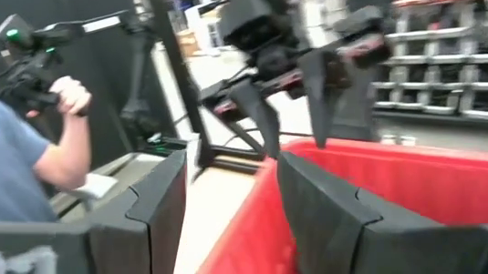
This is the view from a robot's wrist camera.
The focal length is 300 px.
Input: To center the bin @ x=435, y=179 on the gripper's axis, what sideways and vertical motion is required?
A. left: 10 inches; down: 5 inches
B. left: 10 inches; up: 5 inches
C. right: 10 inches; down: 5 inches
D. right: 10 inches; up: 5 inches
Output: C
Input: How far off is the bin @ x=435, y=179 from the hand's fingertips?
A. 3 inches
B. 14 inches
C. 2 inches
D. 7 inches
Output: B
